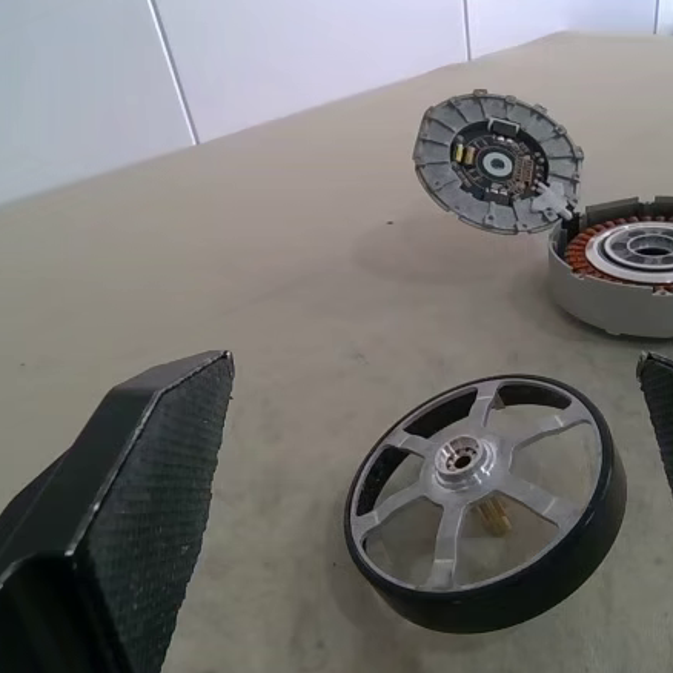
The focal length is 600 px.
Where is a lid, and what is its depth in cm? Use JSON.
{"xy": [497, 162], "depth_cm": 30.6}
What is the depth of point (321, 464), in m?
0.217
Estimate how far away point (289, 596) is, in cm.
17.7
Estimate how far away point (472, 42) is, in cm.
81.0
